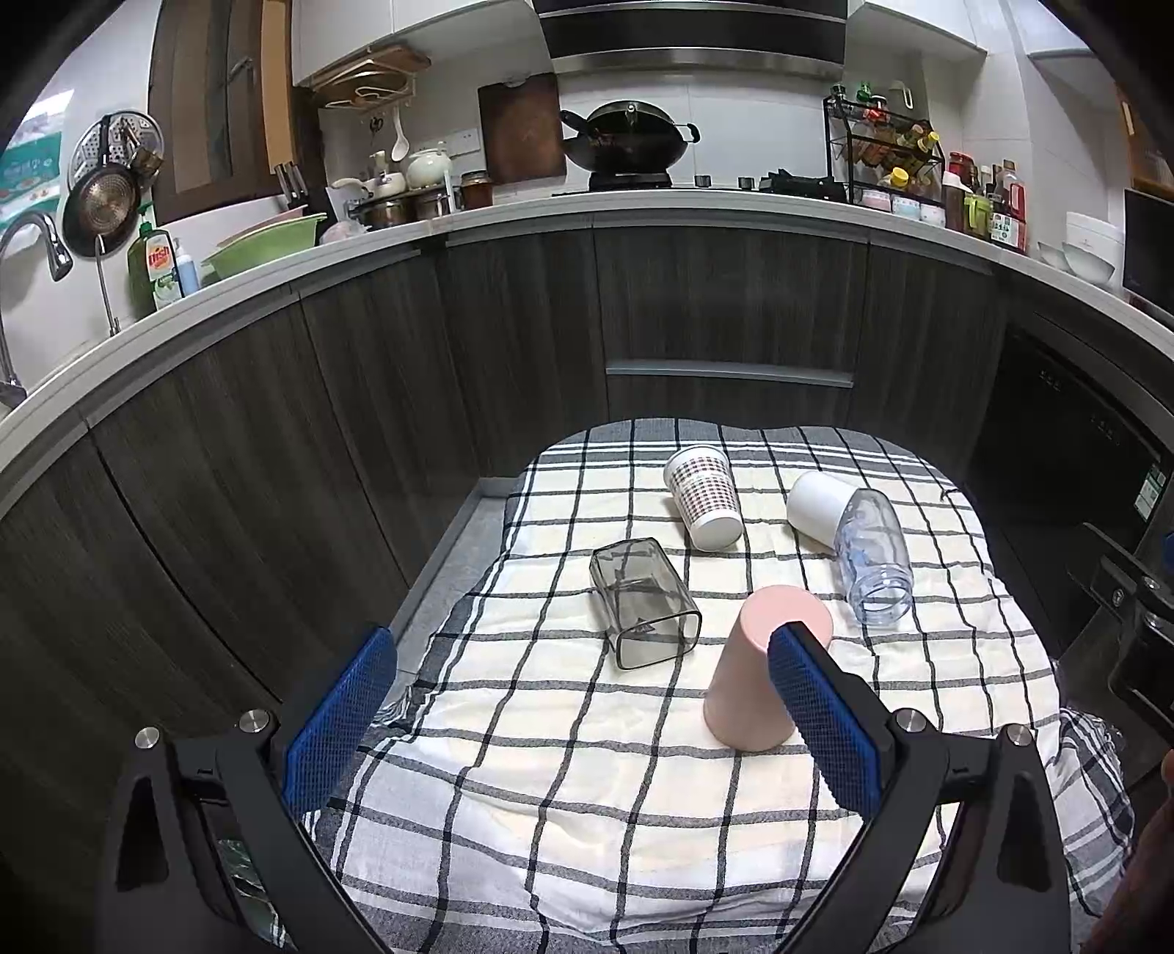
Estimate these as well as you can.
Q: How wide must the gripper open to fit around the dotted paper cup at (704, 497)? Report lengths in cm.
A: 6.3 centimeters
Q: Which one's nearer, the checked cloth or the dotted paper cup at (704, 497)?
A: the checked cloth
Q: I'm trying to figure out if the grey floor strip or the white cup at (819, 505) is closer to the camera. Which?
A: the white cup
